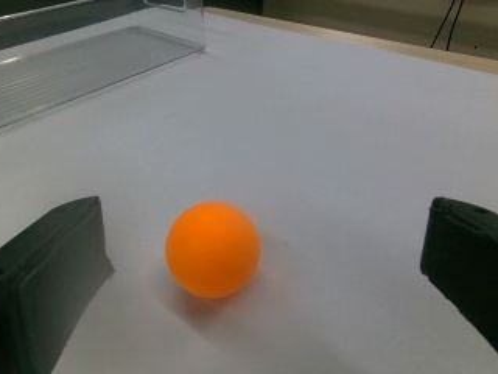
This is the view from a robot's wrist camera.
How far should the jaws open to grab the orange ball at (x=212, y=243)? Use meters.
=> 0.037 m.
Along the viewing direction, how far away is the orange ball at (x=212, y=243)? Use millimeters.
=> 128 mm.
